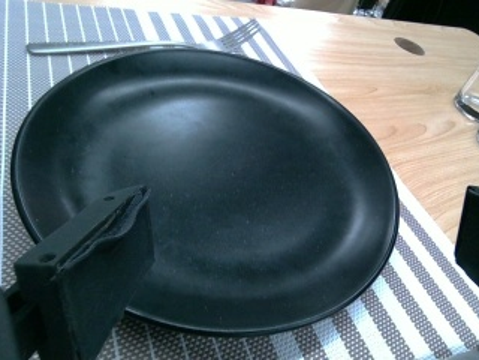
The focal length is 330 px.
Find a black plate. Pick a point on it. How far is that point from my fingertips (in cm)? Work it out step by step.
Where the fingertips would meet: at (302, 201), depth ≈ 11.4 cm
Black plate: at (195, 123), depth ≈ 22.4 cm
Ahead = object depth − fingertip depth = 22.4 − 11.4 = 11.0 cm
Right of the fingertips ≈ -6.4 cm
Down from the fingertips ≈ -4.6 cm
Straight-line distance = √(ahead² + right² + down²) = √(11.0² + (-6.4)² + (-4.6)²) = 13.5 cm
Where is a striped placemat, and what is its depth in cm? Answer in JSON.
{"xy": [424, 317], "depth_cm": 18.3}
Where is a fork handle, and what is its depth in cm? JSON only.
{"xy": [89, 47], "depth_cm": 25.5}
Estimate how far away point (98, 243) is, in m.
0.064
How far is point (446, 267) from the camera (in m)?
0.212
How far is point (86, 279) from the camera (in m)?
0.061
